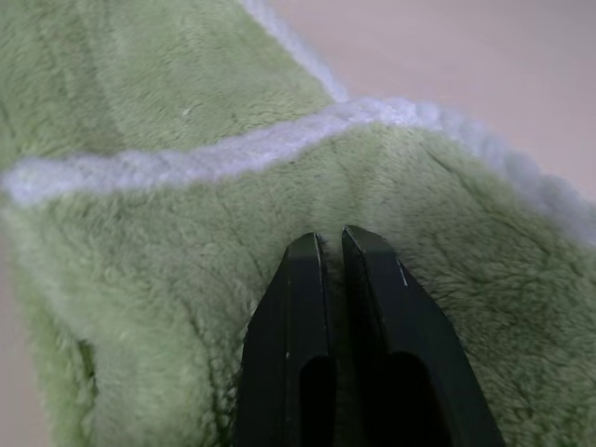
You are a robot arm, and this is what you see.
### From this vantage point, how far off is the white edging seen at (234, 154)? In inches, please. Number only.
3.9

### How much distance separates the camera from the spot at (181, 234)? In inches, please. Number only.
3.2

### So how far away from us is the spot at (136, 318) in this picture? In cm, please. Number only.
6.7

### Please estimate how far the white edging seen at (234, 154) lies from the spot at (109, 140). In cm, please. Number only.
3.2

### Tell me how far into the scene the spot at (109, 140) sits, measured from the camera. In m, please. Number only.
0.095

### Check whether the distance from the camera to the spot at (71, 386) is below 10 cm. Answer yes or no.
yes

